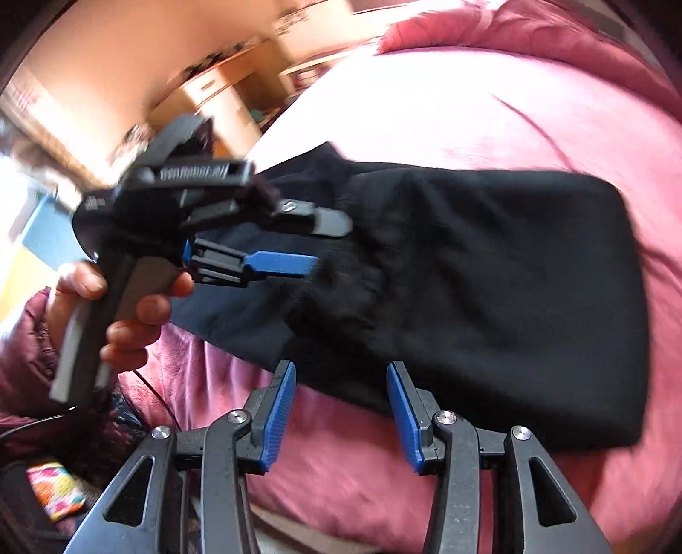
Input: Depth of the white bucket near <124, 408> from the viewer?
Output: I can't tell, because I don't see any white bucket.
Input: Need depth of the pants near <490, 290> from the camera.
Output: 13.3 cm.
